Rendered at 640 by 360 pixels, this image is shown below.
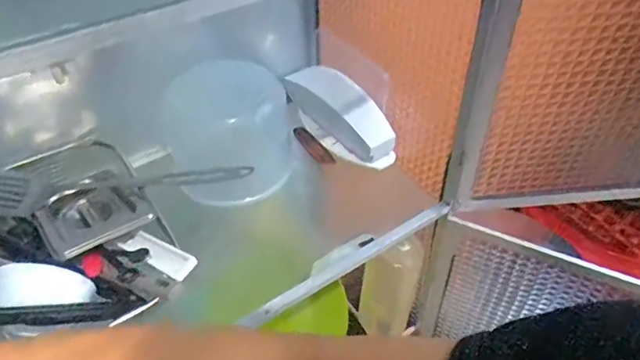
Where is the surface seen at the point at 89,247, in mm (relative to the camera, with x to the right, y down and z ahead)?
(-234, 69, 495)

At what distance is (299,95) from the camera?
0.741m

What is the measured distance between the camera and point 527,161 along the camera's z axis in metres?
0.549

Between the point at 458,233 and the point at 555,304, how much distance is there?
162 mm

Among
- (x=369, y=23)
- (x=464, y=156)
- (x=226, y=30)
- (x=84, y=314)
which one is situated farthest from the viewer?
(x=226, y=30)

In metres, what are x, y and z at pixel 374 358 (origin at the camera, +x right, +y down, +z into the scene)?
(0.032, 0.105, 0.289)

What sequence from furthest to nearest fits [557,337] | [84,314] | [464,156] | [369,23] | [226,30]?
[226,30]
[369,23]
[464,156]
[84,314]
[557,337]

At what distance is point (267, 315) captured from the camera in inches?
20.39

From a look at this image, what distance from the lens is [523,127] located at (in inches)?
19.98

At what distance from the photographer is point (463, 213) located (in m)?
0.614

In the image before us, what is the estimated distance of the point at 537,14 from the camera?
0.414 metres

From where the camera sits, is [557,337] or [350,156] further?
[350,156]

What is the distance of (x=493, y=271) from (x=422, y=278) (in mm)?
102

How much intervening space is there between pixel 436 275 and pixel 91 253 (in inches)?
17.96

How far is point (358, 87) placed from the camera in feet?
2.299

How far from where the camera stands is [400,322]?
31.19 inches

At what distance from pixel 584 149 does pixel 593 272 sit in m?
0.142

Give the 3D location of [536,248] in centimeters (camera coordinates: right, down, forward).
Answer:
(25.9, 8.2, 58.4)

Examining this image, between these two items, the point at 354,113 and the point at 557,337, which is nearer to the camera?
the point at 557,337

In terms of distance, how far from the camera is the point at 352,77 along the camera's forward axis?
0.713 metres

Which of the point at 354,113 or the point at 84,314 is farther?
the point at 354,113

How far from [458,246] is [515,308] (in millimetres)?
133

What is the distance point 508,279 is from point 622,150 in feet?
0.689
